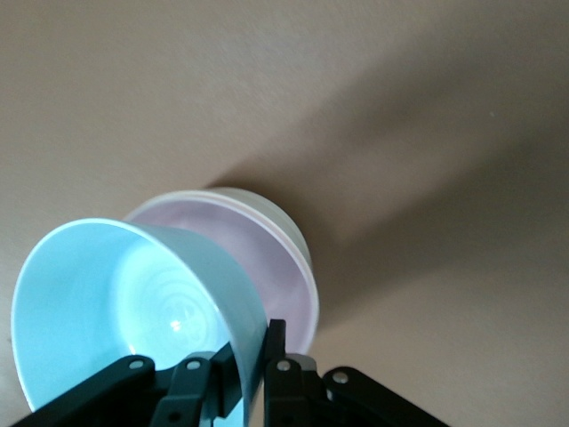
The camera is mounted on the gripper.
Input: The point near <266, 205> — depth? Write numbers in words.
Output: nineteen centimetres
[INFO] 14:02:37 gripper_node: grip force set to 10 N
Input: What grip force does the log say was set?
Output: 10 N
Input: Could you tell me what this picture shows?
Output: A black gripper is at the rim of a light blue cup, with a pale lavender cup just behind it on a plain beige surface and shadows stretching away to the upper right.
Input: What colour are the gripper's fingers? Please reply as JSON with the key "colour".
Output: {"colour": "black"}
